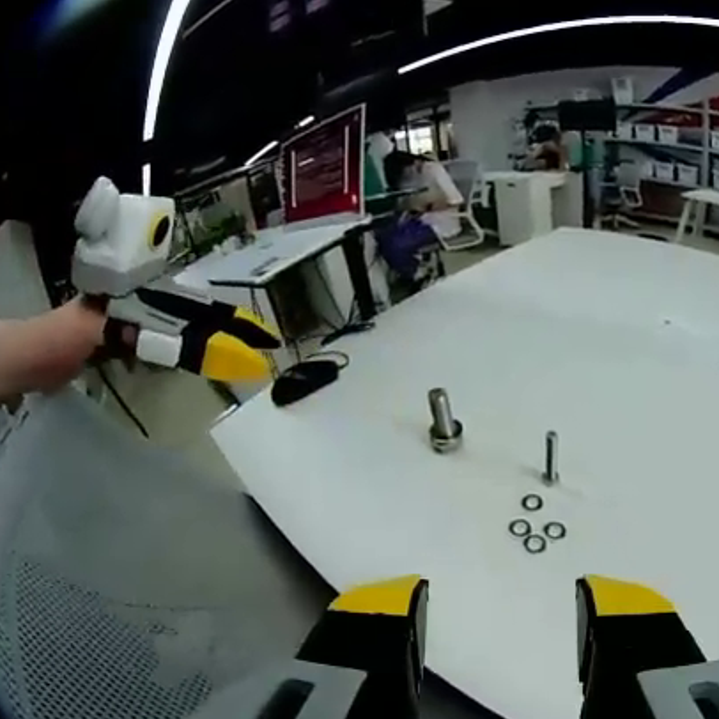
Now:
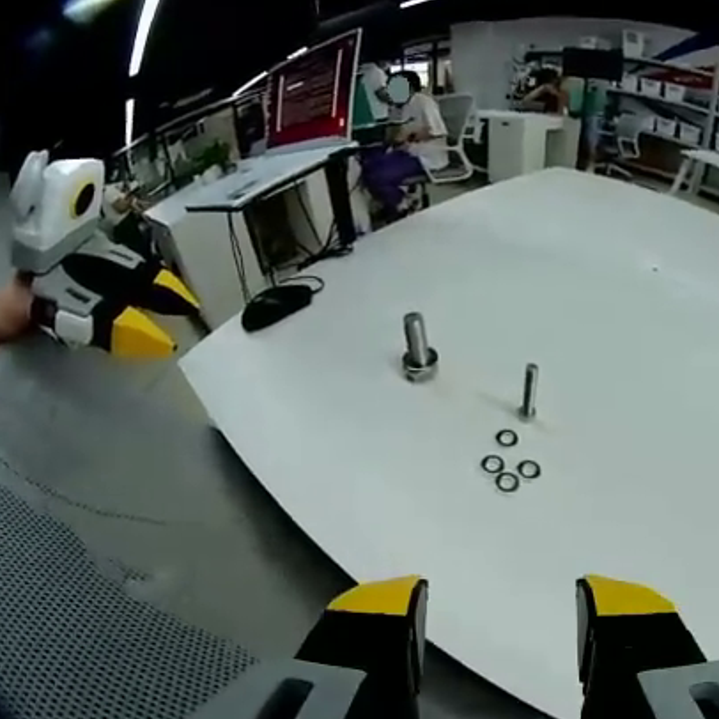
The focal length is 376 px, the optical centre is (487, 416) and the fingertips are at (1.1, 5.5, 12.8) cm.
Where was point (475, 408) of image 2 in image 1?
[500, 475]
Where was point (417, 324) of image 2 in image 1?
[441, 399]
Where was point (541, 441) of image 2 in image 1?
[565, 503]
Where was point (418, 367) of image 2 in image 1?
[445, 439]
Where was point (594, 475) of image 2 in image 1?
[617, 531]
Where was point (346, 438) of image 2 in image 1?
[379, 508]
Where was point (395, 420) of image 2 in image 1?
[424, 490]
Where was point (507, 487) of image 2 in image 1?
[535, 548]
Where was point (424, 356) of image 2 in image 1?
[449, 429]
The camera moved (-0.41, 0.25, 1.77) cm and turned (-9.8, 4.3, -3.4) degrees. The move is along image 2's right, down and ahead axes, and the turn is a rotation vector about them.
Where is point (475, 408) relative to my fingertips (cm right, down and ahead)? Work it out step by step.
Match in image 1: (500, 475)
Lens distortion: small
Corrected for the turn = (500, 475) rotated by (9.8, -4.3, 3.4) degrees = (470, 410)
Disparity in x = 470 - 475 = -5 px, too small to triangulate
Depth by eye ≈ 33.9 cm
Right of the camera = (x - centre x) × depth / focal length = (475 - 487) × 33.9 / 376 = -1.1 cm
Down from the camera = (y - centre y) × depth / focal length = (408 - 416) × 33.9 / 376 = -0.7 cm
From the fingertips = (right, down, depth) - fingertips = (-1.1, -0.7, 33.9) - (1.1, 5.5, 12.8) = (-2.2, -6.2, 21.1) cm
Between the fingers? no
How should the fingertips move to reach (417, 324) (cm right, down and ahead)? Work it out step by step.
Match in image 1: (441, 399)
Lens distortion: small
Corrected for the turn = (441, 399) rotated by (9.8, -4.3, 3.4) degrees = (414, 329)
Disparity in y = 329 - 324 = 5 px, too small to triangulate
Depth by eye ≈ 32.1 cm
Right of the camera ≈ -6.2 cm
Down from the camera ≈ -8.1 cm
From the fingertips = (right, down, depth) - fingertips = (-6.2, -8.1, 32.1) - (1.1, 5.5, 12.8) = (-7.3, -13.6, 19.3) cm
Between the fingers? no
